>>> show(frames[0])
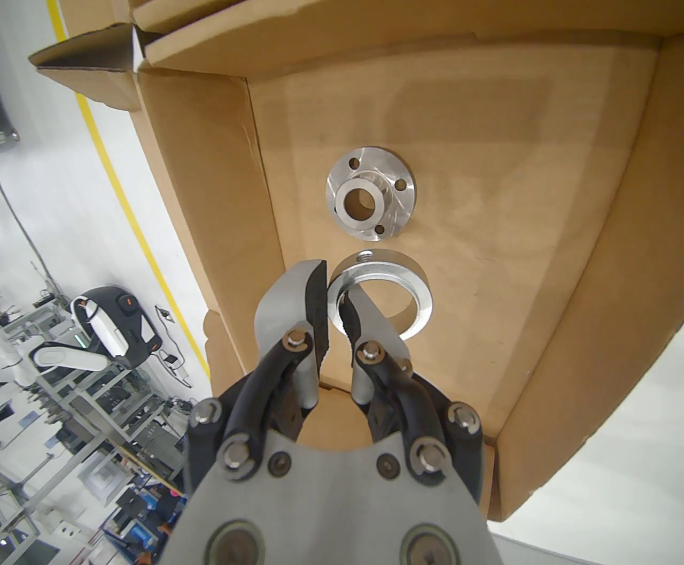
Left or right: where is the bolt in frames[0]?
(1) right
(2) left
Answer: (2)
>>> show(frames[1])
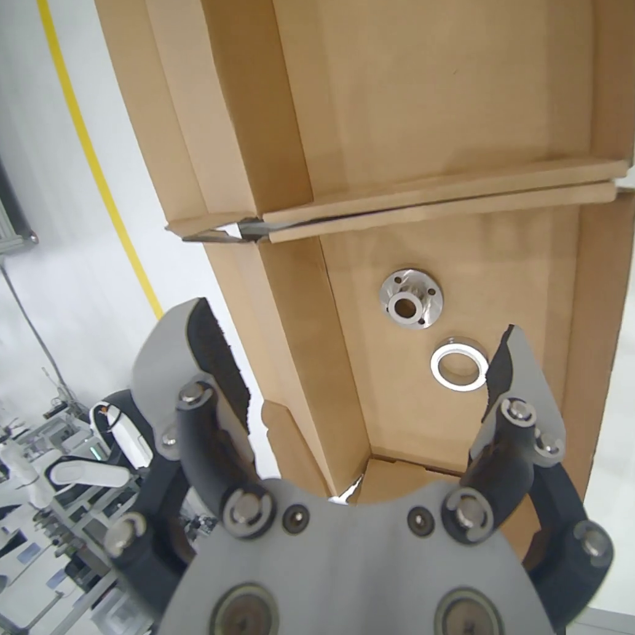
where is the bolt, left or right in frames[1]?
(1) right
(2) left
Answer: (1)
